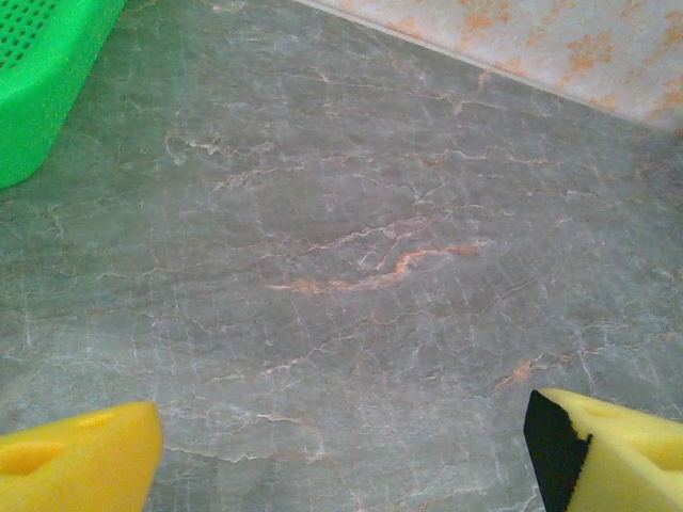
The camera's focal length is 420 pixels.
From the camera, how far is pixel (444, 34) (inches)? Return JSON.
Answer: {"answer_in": 19.0}
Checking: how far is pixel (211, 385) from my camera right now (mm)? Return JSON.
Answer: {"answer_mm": 232}
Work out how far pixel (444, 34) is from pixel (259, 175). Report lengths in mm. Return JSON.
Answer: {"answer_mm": 320}
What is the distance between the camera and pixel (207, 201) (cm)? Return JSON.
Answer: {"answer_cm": 28.4}
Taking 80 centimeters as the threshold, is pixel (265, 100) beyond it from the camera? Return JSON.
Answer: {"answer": false}
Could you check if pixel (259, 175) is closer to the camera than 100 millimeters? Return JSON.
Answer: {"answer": false}
